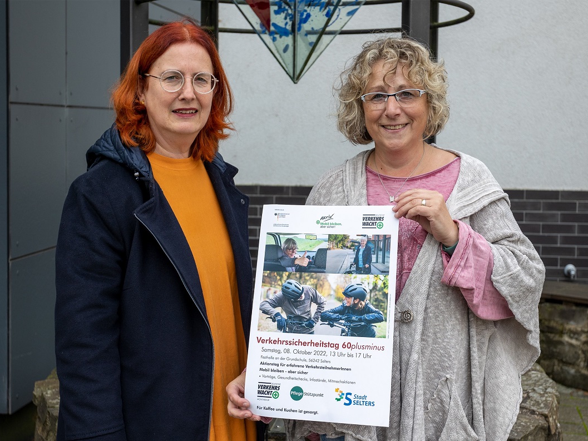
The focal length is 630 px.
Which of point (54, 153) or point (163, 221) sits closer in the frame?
point (163, 221)

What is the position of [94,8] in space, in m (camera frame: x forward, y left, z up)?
(4.82, 1.51, 1.60)

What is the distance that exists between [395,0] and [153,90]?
1.80 metres

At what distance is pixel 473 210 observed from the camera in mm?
1825

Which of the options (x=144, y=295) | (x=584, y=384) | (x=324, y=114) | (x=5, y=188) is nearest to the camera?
(x=144, y=295)

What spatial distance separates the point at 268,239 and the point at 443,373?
2.07 feet

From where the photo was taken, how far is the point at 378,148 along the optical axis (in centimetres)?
201

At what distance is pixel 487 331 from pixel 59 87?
3566 mm

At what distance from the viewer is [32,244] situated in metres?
4.13

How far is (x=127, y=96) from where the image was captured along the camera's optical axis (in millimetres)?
1841

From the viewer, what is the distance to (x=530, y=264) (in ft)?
5.97

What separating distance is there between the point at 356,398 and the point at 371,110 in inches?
32.8

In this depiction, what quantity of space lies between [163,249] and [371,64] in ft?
2.72

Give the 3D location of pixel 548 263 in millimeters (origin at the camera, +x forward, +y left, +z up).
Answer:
(6374, -2568, -433)

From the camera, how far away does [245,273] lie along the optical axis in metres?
1.97

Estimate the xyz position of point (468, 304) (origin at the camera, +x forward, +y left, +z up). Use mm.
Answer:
(1800, -497, -239)

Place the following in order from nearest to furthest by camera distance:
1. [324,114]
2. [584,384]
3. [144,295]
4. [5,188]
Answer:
[144,295] < [5,188] < [584,384] < [324,114]

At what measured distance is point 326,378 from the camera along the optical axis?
1736mm

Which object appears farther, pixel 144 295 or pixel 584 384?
pixel 584 384

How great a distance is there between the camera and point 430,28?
9.28ft

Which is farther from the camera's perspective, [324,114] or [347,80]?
[324,114]

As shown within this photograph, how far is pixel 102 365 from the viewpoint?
5.49 ft

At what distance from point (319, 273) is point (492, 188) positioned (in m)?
0.57
